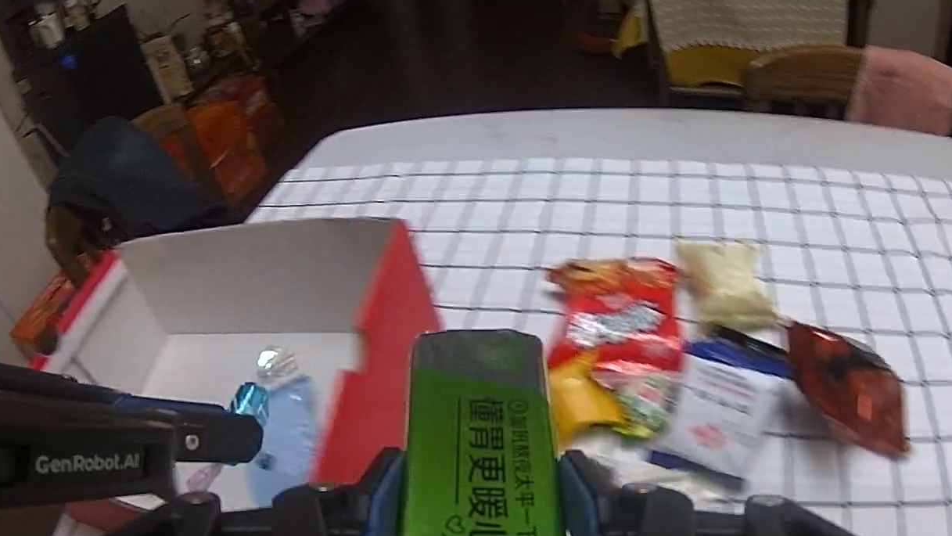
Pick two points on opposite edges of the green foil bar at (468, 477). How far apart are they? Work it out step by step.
True size ≈ 3.6 cm
Edges: (405, 477), (556, 477)
Size in the image = 556 - 405 = 151 px
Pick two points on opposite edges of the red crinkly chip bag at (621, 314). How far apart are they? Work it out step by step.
True size ≈ 7.6 cm
Edges: (565, 314), (675, 314)
Size in the image = 675 - 565 = 110 px
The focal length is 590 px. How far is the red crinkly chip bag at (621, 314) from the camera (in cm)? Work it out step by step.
Distance = focal length · true size / size in the image = 590 · 7.6 / 110 = 40.8 cm
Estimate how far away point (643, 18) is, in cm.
183.5
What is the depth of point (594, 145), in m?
0.593
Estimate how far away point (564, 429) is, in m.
0.352
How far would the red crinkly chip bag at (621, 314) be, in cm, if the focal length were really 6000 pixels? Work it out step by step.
Distance = focal length · true size / size in the image = 6000 · 7.6 / 110 = 414.5 cm
